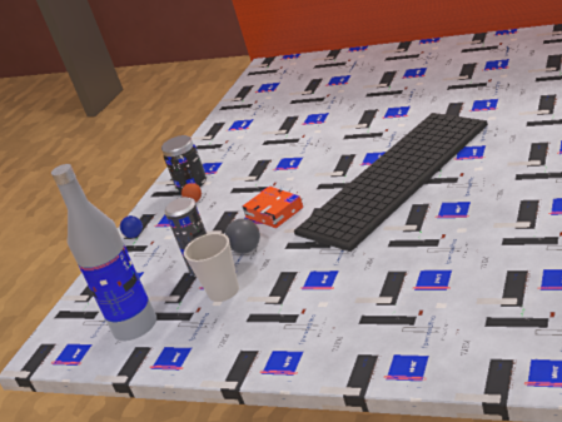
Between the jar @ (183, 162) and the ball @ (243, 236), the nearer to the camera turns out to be the ball.
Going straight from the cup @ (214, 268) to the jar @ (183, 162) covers 1.3 feet.
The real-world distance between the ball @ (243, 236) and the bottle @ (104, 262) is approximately 0.8 feet.
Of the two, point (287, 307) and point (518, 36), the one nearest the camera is point (287, 307).
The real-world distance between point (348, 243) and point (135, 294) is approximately 1.2 feet.
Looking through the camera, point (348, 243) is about 4.6 feet away.
